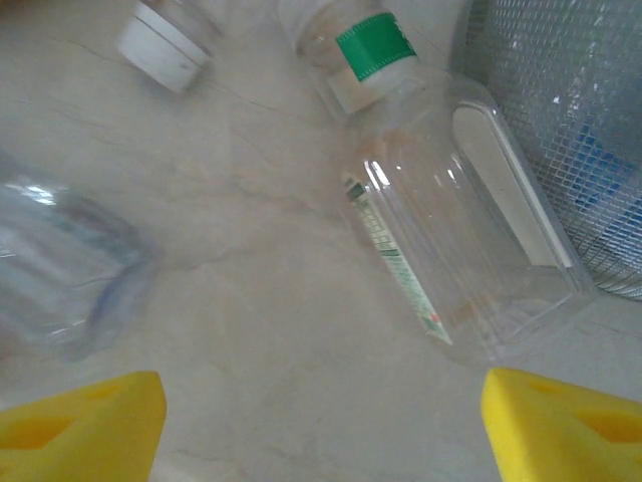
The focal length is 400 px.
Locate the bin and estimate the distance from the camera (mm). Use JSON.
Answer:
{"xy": [582, 121], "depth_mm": 131}

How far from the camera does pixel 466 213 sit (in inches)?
6.44

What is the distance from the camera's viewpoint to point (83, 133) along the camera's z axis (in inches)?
6.90

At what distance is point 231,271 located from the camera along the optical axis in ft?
0.592

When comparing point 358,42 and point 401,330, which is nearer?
point 358,42

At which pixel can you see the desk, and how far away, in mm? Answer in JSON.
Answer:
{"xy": [252, 301], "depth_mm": 181}

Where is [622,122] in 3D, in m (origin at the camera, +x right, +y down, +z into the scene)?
(0.093, -0.036, 0.118)

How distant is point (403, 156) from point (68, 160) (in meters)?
0.146

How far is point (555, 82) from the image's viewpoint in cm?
13.6

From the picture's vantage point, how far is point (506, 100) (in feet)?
0.533

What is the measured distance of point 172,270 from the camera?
0.178 metres

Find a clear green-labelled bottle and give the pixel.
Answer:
(451, 241)

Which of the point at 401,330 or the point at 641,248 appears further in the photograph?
the point at 401,330

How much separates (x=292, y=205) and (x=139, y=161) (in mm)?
72

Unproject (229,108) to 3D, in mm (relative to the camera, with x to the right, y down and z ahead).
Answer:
(-41, -62, 183)

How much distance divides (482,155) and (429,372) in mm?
103

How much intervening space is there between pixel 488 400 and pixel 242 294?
0.117 meters

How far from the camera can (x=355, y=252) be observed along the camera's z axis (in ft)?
0.615

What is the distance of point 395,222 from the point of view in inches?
5.94

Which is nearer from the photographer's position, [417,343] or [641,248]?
[641,248]
